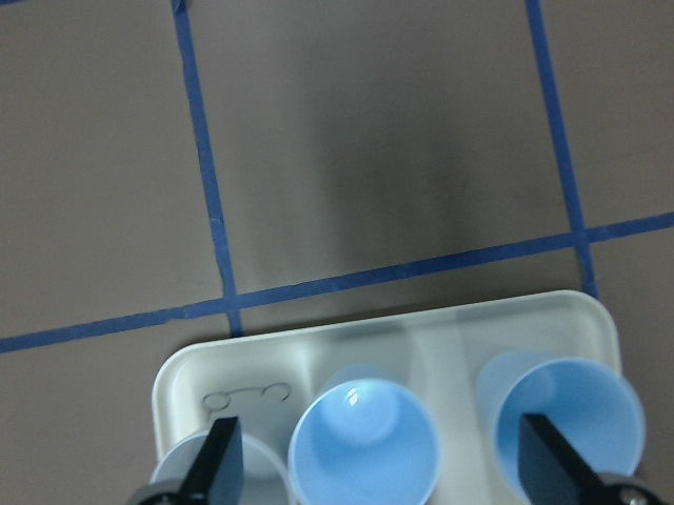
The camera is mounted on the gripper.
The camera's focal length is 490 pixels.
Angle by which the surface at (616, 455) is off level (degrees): 63 degrees
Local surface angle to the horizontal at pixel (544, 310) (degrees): 3 degrees
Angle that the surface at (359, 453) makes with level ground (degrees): 73 degrees
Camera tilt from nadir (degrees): 1 degree
